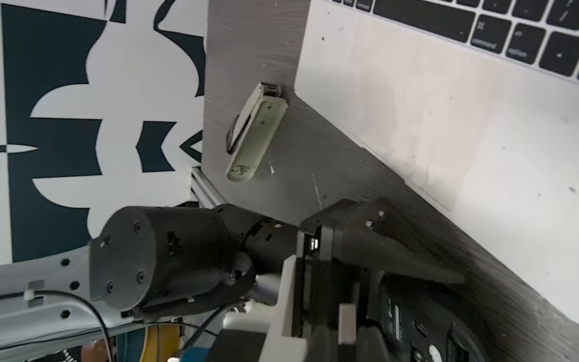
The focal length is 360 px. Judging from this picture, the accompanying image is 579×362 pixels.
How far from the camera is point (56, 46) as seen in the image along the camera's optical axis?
0.65 meters

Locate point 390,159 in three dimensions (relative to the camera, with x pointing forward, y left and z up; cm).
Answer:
(25.4, -7.5, 1.5)

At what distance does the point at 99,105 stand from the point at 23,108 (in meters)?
0.10

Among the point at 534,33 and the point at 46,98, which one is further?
the point at 46,98

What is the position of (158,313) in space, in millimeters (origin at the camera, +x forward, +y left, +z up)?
(267, 83, -81)

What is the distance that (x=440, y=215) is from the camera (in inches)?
8.64

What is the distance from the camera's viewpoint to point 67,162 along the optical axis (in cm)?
71.6

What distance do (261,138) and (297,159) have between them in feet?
0.24

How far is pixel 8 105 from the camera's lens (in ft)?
2.15

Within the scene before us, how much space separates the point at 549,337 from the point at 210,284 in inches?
8.27

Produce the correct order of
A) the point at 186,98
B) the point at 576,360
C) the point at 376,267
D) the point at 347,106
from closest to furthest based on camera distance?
the point at 576,360
the point at 376,267
the point at 347,106
the point at 186,98

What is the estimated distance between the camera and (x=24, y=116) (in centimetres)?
66.9

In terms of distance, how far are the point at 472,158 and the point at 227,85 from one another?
0.47 meters

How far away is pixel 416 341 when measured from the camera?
0.685ft

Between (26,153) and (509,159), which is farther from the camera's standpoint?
(26,153)

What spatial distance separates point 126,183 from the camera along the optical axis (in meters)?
0.77

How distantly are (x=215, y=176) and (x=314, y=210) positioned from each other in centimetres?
33.7

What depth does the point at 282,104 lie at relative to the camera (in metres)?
0.41

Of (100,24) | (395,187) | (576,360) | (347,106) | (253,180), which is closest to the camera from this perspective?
(576,360)

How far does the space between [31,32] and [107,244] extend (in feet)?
1.78

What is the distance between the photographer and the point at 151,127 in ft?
2.48

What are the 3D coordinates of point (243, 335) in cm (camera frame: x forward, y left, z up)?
(18.5, 2.0, -6.8)
